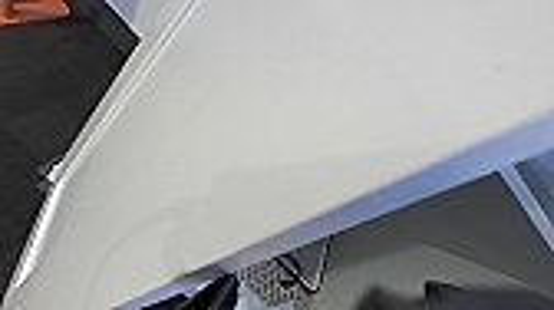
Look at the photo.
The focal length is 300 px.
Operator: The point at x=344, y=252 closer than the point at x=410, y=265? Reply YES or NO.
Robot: NO
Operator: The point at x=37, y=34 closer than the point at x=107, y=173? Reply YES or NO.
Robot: NO
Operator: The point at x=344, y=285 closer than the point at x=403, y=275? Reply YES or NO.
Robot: NO
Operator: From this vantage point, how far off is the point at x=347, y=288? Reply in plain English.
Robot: About 889 mm from the camera.
